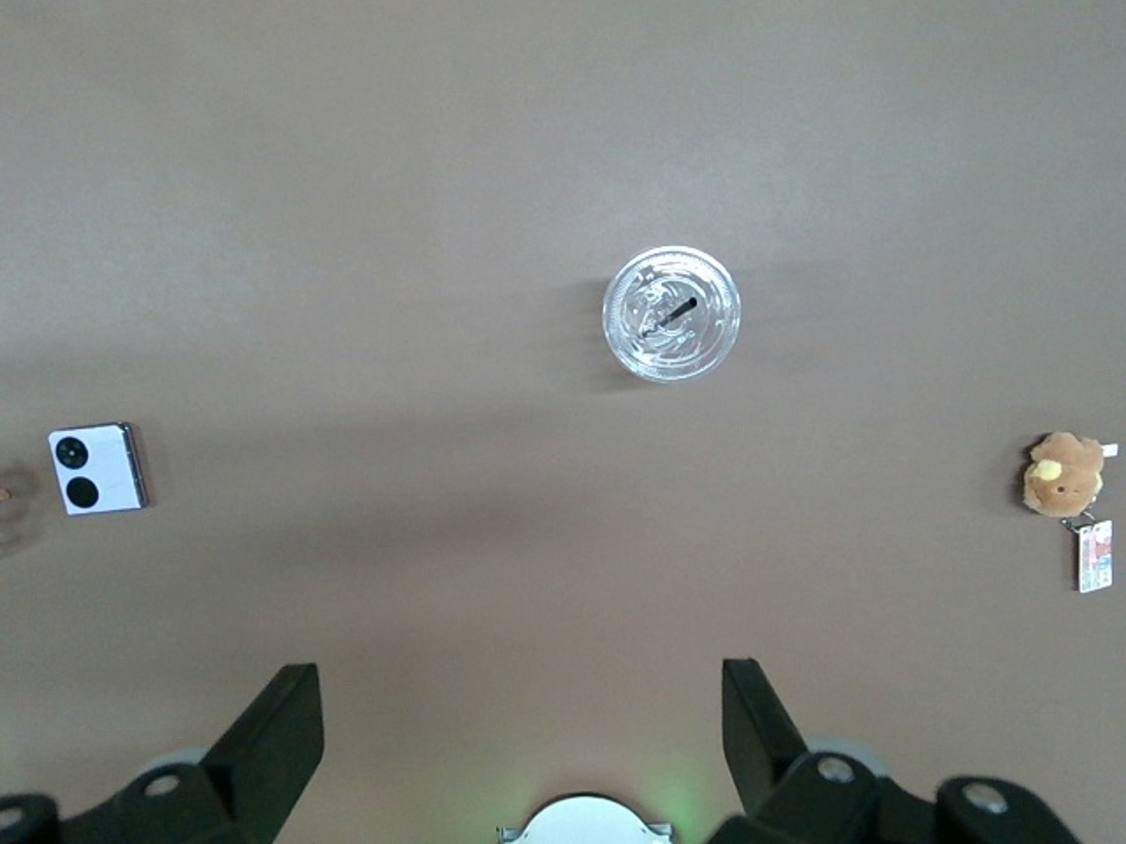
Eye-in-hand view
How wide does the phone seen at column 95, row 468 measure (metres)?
In reality, the phone seen at column 95, row 468 is 0.082 metres wide.
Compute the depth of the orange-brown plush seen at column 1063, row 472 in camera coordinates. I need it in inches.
The range from the camera to the orange-brown plush seen at column 1063, row 472 is 23.9 inches.
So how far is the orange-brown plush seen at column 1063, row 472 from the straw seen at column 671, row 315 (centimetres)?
The distance of the orange-brown plush seen at column 1063, row 472 from the straw seen at column 671, row 315 is about 41.3 centimetres.
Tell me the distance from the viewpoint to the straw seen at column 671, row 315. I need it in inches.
Measured from the camera, the straw seen at column 671, row 315 is 18.8 inches away.
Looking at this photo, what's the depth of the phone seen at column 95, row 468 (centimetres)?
The phone seen at column 95, row 468 is at a depth of 64.9 centimetres.
